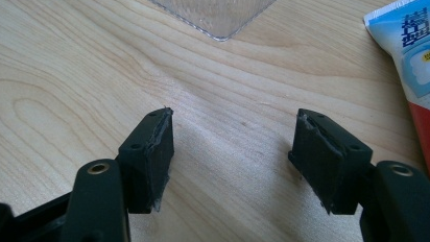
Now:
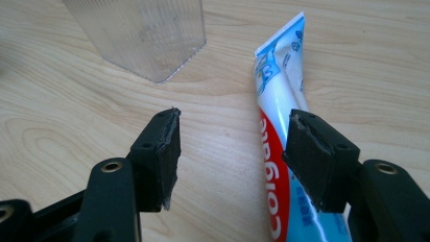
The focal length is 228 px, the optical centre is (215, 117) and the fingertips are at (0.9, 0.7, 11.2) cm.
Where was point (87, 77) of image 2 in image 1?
[101, 11]
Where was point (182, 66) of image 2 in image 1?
[253, 18]
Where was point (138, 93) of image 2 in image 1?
[185, 49]
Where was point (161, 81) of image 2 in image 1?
[222, 37]
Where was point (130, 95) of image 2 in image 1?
[173, 51]
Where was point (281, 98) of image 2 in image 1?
out of view
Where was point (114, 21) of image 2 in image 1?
out of view
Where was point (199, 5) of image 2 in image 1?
out of view
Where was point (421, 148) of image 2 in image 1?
out of view
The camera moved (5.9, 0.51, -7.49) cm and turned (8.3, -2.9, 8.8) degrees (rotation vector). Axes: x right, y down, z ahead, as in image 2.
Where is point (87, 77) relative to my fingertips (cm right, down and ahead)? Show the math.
In image 1: (101, 11)
Lens distortion: small
Without the rotation = (101, 11) rotated by (-8.3, 2.9, -8.8) degrees = (109, 67)
Disparity in x = 109 - 87 = 22 px
Pixels from centre = 109 - 215 = -106 px
Depth = (focal length * move right - pixels from centre * move ahead) / disparity = (228 * 5.9 - (-106) * (-7.49)) / 22 = (1345.2 - 793.94) / 22 = 551.26 / 22 = 25.1 cm
Right of the camera: about -14.3 cm
Down from the camera: about -4.5 cm
Offset = (right, down, depth) - fingertips = (-14.3, -4.5, 25.1) - (0.9, 0.7, 11.2) = (-15.2, -5.2, 13.9) cm
Between the fingers? no
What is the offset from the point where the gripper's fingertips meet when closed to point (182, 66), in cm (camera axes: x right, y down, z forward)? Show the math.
In image 1: (253, 18)
Lens distortion: small
Without the rotation = (253, 18) rotated by (-8.3, 2.9, -8.8) degrees = (250, 49)
Disparity in x = 250 - 182 = 68 px
Pixels from centre = 250 - 215 = 35 px
Depth = (focal length * move right - pixels from centre * move ahead) / disparity = (228 * 5.9 - 35 * (-7.49)) / 68 = (1345.2 - (-262.15)) / 68 = 1607.35 / 68 = 23.6 cm
Right of the camera = (x - centre x) * depth / focal length = (182 - 215) * 23.6 / 228 = -3.4 cm
Down from the camera = (y - centre y) * depth / focal length = (66 - 117) * 23.6 / 228 = -5.3 cm
Offset = (right, down, depth) - fingertips = (-3.4, -5.3, 23.6) - (0.9, 0.7, 11.2) = (-4.3, -6.0, 12.4) cm
Between the fingers? no
